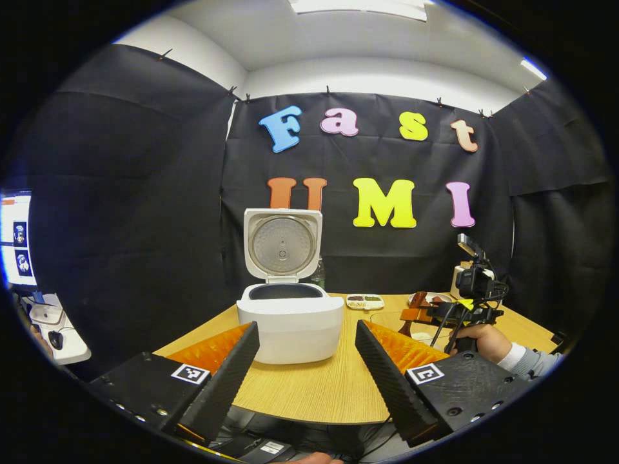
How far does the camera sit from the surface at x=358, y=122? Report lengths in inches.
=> 41
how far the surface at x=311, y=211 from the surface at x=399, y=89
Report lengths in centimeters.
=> 135
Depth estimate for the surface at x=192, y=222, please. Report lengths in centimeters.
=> 90
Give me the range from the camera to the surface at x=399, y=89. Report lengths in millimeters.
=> 1040
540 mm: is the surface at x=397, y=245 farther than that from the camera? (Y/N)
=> Y
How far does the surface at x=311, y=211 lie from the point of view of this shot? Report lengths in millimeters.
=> 602
